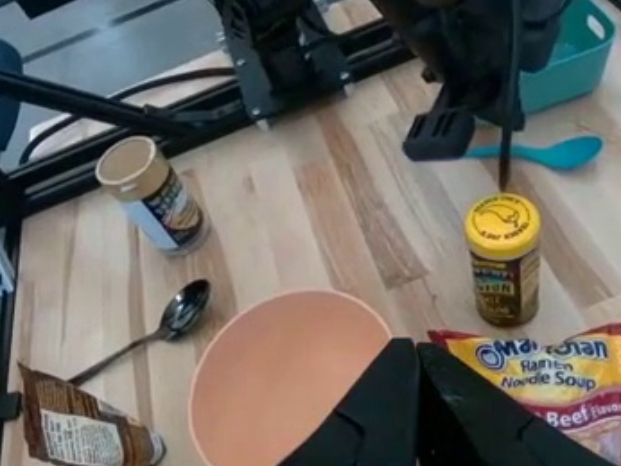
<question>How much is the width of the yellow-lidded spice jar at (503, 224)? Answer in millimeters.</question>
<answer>45 millimeters</answer>
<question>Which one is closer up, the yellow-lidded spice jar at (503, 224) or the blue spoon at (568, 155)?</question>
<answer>the yellow-lidded spice jar</answer>
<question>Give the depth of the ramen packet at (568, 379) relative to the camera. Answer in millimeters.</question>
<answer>361 millimeters</answer>
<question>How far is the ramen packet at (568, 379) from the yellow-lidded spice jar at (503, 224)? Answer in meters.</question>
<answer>0.105 meters</answer>
